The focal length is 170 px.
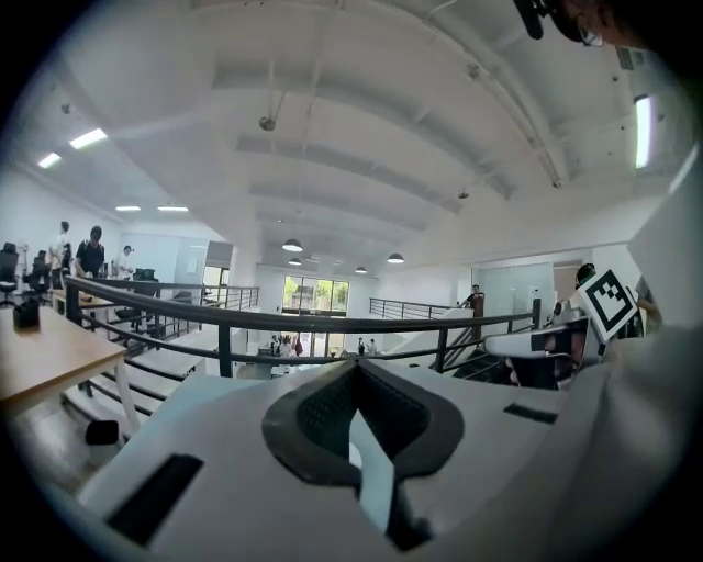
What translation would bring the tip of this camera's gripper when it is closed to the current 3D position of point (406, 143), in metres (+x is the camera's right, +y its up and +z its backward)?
(0.941, 2.476, -2.263)

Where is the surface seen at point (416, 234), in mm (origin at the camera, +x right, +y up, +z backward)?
(2408, 1739, -5952)

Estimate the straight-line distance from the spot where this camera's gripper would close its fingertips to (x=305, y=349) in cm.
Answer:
875.4

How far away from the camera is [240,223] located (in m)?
4.050

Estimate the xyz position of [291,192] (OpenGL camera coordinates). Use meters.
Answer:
(-1.706, 2.440, -4.166)

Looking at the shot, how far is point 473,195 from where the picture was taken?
3.482m

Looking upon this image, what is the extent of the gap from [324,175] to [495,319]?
4132 millimetres

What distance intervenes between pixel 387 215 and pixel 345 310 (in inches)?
175.51

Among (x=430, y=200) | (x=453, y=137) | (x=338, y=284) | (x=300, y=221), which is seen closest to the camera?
(x=453, y=137)

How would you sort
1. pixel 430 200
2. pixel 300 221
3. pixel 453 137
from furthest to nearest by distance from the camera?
pixel 300 221 → pixel 430 200 → pixel 453 137

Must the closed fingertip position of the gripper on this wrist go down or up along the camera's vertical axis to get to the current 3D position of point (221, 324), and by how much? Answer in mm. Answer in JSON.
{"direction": "down", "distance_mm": 165}

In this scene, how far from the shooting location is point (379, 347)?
758.9 cm

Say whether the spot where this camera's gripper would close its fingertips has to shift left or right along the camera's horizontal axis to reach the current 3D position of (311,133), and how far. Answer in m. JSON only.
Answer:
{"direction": "left", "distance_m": 0.738}

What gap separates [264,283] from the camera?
678.1 centimetres

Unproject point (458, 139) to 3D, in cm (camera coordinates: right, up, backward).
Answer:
(173.9, 232.1, -197.9)

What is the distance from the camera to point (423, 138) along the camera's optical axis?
6.495ft

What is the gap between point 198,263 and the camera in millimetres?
4150

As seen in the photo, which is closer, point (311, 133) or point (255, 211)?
point (311, 133)

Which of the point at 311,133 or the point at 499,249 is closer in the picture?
the point at 311,133

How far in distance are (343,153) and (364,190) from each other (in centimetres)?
125.5

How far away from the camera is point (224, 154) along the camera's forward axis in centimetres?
220.1

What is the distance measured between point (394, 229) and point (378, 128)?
382.6 centimetres

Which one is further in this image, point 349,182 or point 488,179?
point 349,182

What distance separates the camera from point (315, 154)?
9.208 feet

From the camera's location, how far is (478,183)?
115.90 inches

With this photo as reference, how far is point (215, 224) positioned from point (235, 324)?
3.562m

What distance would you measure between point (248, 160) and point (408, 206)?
4.242 meters
